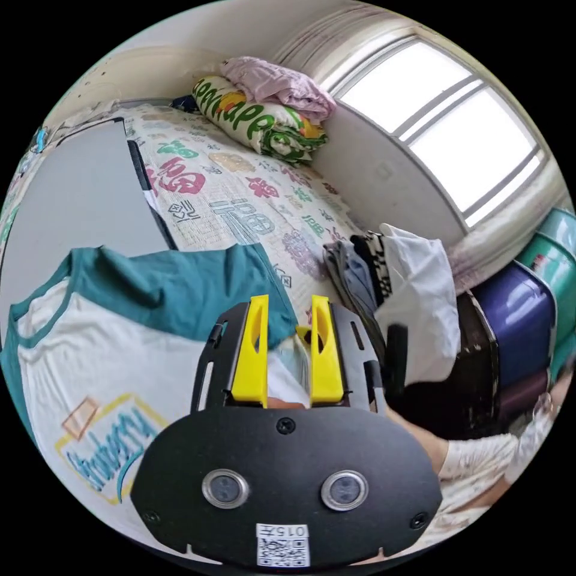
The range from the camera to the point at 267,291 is 45.1 centimeters.
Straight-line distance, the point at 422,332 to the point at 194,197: 87.9 centimeters.
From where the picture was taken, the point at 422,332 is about 43.5 centimeters away.
